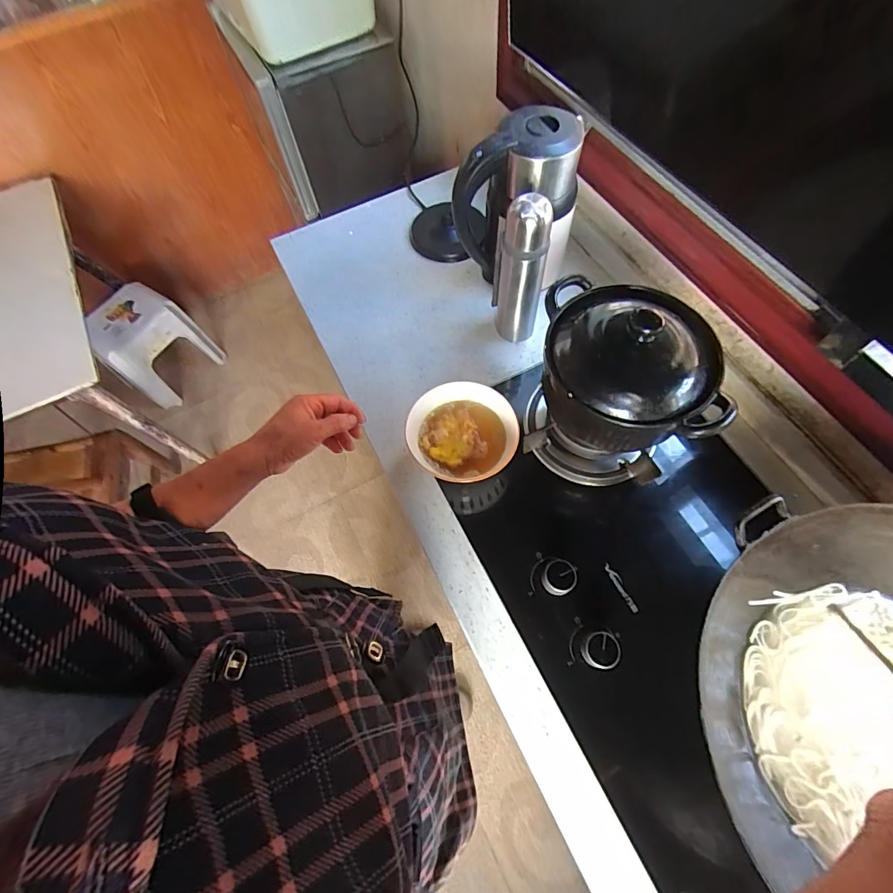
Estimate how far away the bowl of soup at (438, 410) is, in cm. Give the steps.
Endpoints: (405, 434), (520, 434)
Physical size: about 17.1 cm
Apparent size = 520 - 405 = 115 px
Focal length: about 450 px
Depth = focal length * physical size / apparent size = 450 * 17.1 / 115 = 66.9 cm
